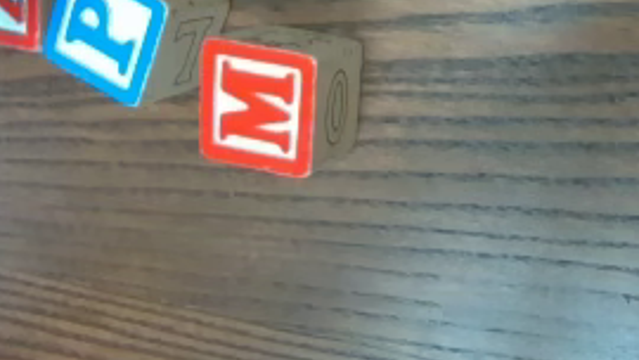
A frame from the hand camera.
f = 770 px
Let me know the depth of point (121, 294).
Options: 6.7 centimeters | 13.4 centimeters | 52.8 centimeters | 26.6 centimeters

26.6 centimeters

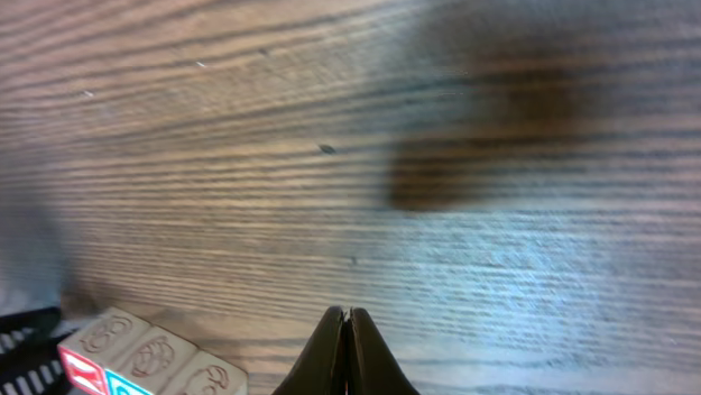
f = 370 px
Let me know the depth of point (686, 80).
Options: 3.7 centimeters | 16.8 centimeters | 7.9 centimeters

7.9 centimeters

